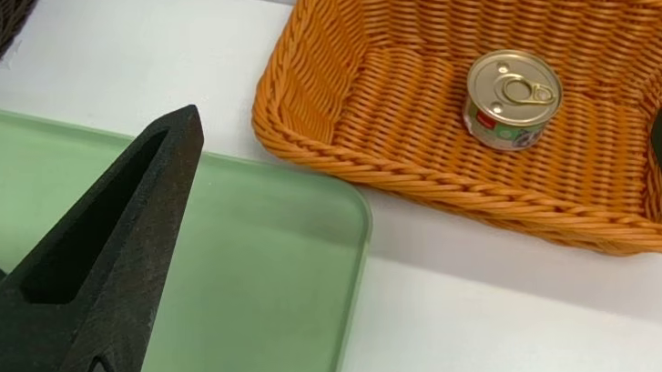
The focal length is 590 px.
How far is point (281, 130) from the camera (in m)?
0.337
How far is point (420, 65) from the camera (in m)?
0.467
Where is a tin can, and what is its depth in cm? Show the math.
Pixel: (513, 97)
Endpoints: (508, 150), (518, 50)
Apparent span = √((518 - 508)² + (150 - 50)²) = 100 px
Real span ≈ 7.5 cm
Distance = focal length · real span / apparent span = 590 · 7.5 / 100 = 44.2 cm
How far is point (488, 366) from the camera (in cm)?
35.4
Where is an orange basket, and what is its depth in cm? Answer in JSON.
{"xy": [369, 92], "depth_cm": 45.0}
